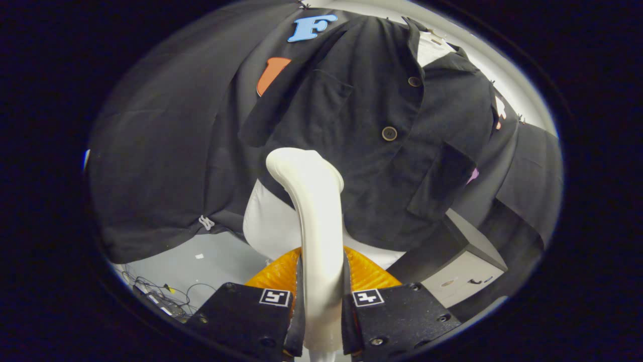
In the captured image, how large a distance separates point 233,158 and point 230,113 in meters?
0.295

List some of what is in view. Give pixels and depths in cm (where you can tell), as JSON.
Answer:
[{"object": "grey-white cabinet", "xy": [472, 266]}, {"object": "white mannequin torso", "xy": [269, 226], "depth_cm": 25.6}, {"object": "white garment steamer", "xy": [314, 211], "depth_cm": 12.0}, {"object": "power strip", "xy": [157, 297]}, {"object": "black buttoned shirt", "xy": [371, 136], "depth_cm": 20.2}]

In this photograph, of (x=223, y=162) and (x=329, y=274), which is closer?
(x=329, y=274)

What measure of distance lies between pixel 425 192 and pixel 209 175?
3.218ft

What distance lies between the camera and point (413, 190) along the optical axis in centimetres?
21.4

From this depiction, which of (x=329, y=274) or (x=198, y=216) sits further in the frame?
(x=198, y=216)

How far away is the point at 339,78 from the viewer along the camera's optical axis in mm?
186

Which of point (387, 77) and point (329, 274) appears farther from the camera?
point (387, 77)

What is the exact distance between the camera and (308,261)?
0.102 m

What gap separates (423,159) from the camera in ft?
0.656

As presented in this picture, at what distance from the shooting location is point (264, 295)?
55 mm

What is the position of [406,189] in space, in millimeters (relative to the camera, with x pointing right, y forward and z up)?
(117, 216, -10)

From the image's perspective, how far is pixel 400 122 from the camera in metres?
0.190

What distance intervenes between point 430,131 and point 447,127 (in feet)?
0.123

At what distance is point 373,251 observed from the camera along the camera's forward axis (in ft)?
0.842

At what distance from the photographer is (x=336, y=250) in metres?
0.108

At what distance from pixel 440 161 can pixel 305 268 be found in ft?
0.774

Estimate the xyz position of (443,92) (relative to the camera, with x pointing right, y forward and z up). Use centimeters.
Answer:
(18.8, 16.2, 16.5)
